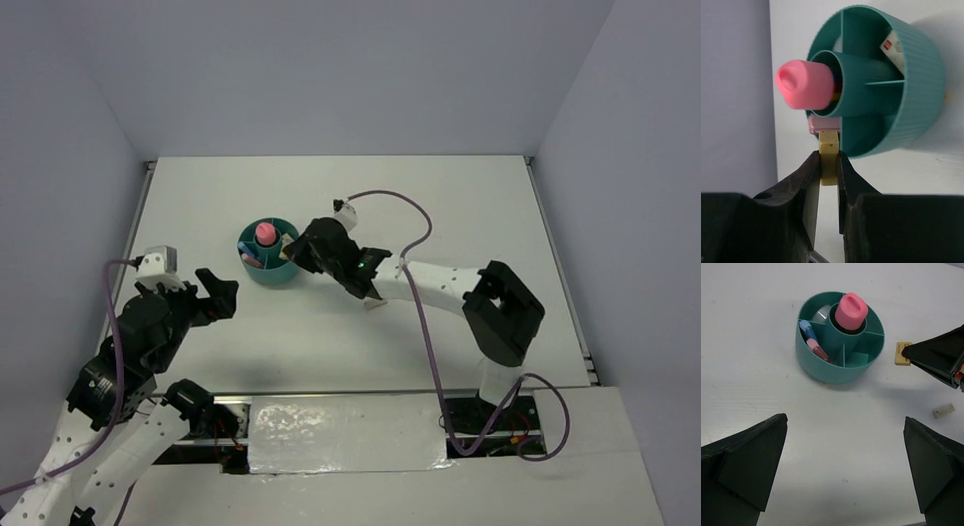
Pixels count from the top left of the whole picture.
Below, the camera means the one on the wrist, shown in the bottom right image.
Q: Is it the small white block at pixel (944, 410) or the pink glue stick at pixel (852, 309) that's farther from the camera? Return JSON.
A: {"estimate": "small white block"}
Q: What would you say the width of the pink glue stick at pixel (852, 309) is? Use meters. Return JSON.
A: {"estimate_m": 0.043}
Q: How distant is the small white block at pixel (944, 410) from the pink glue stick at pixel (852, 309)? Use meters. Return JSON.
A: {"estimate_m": 0.305}
